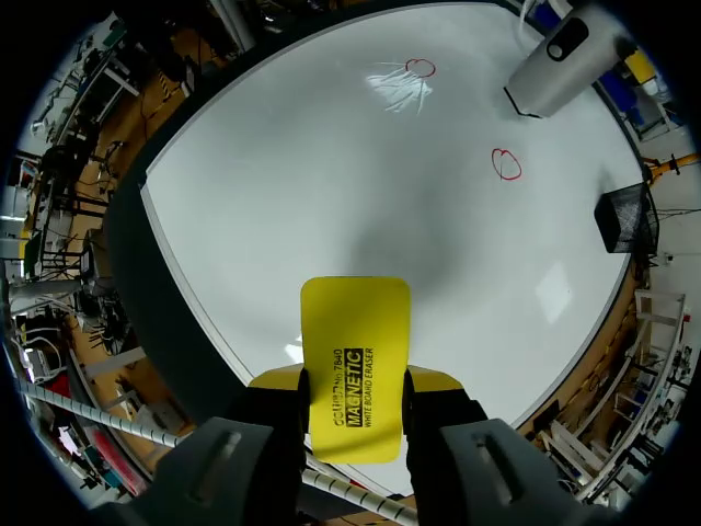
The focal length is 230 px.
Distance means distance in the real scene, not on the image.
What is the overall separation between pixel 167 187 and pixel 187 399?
0.275 m

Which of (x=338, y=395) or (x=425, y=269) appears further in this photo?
(x=425, y=269)

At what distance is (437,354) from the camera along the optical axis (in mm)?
193

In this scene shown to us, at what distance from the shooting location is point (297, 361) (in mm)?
198

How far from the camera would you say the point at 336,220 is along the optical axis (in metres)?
0.196

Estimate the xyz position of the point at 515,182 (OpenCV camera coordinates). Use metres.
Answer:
(0.168, -0.090, 0.189)

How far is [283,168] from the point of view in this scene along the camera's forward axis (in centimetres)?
19.7

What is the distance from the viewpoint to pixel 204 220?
201mm

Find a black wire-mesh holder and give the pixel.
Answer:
[627, 217]

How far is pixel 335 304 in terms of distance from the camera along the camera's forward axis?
0.319 ft

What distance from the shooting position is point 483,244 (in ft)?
0.626

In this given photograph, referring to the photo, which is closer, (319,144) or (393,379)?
(393,379)

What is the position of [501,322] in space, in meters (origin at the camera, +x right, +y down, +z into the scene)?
(0.143, 0.053, 0.190)

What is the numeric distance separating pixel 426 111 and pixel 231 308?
28.1 cm

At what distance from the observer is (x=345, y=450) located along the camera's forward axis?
9.1 cm

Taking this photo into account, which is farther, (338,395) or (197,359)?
(197,359)

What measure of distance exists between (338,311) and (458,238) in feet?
0.474

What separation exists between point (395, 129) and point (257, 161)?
0.140m

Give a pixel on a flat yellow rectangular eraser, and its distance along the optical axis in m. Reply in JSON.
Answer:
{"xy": [356, 363], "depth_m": 0.095}
